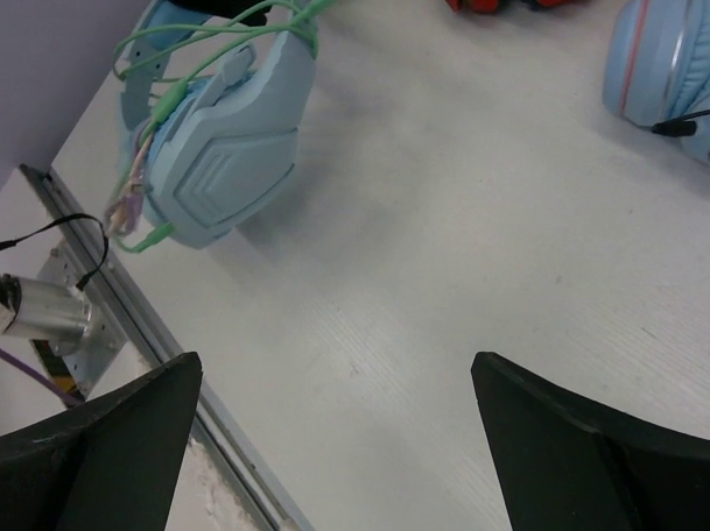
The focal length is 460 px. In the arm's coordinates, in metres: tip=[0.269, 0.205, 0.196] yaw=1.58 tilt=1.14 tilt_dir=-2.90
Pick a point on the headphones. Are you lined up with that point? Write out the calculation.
Headphones: pixel (209, 154)
Spot straight below the gripper: (473, 376)
Error right in the image ~ -0.119 m
Error up in the image ~ 0.133 m
Image right, in the arm's axes = (cos(yaw), sin(yaw)) = (cos(1.58), sin(1.58)) = (-0.009, 1.000)
Image up, in the arm's axes = (-sin(yaw), cos(yaw)) = (-1.000, -0.009)
Move = error right * image right + error up * image up = -0.119 * (-0.009, 1.000) + 0.133 * (-1.000, -0.009) = (-0.132, -0.120) m
Goal = tip + move = (0.269, 0.205) + (-0.132, -0.120) = (0.137, 0.085) m
Distance to move = sqrt((-0.132)**2 + (-0.120)**2) = 0.178 m
Lined up (within 0.02 m)? 0.178 >= 0.02, so no
